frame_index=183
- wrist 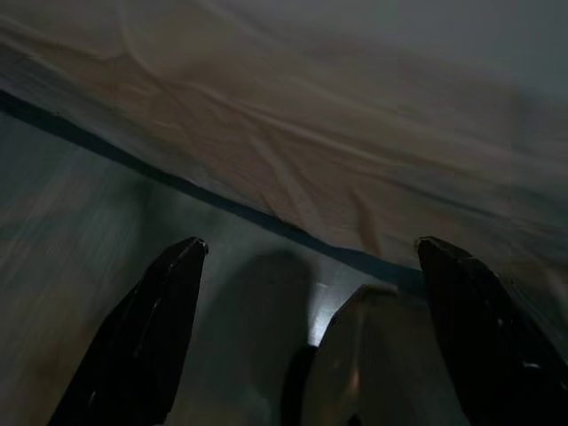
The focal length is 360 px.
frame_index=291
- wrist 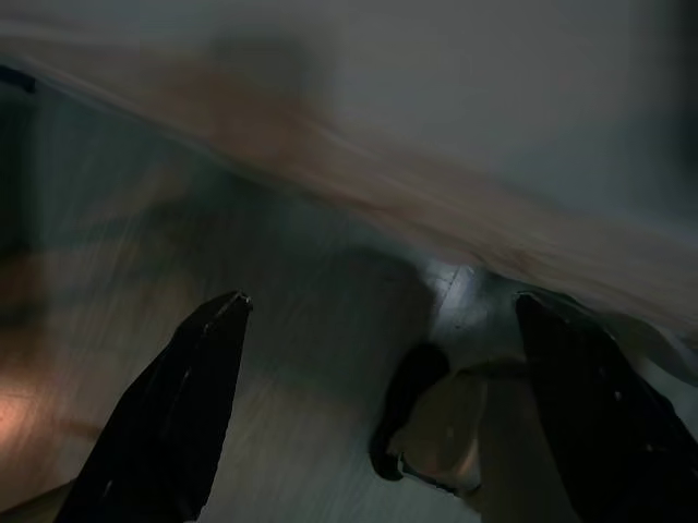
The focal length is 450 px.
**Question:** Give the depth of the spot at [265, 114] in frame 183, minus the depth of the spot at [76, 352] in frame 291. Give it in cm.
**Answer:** -39.5 cm.

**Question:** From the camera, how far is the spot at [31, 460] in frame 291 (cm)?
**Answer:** ~62.0 cm.

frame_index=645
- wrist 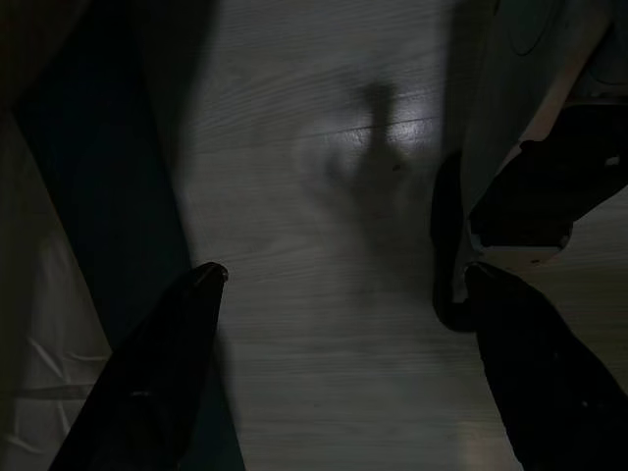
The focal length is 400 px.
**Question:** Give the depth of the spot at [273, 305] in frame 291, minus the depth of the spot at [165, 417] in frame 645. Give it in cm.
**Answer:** 52.4 cm.

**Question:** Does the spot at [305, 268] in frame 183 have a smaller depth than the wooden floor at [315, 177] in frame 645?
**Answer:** No.

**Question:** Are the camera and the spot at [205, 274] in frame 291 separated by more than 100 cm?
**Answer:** No.

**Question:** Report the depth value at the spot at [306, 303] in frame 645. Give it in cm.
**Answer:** ~55.1 cm.

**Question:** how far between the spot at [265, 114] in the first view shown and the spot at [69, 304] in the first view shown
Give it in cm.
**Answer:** ~48.5 cm.

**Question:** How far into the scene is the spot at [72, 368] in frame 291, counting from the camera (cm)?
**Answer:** ~60.8 cm.

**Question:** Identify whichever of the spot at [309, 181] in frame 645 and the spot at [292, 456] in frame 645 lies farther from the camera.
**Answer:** The spot at [292, 456] in frame 645.

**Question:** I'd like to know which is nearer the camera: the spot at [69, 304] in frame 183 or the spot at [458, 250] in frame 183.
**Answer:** The spot at [458, 250] in frame 183.

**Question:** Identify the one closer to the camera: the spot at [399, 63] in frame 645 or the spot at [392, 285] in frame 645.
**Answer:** The spot at [399, 63] in frame 645.

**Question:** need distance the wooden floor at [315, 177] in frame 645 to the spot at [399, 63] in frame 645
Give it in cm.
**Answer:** ~16.1 cm.

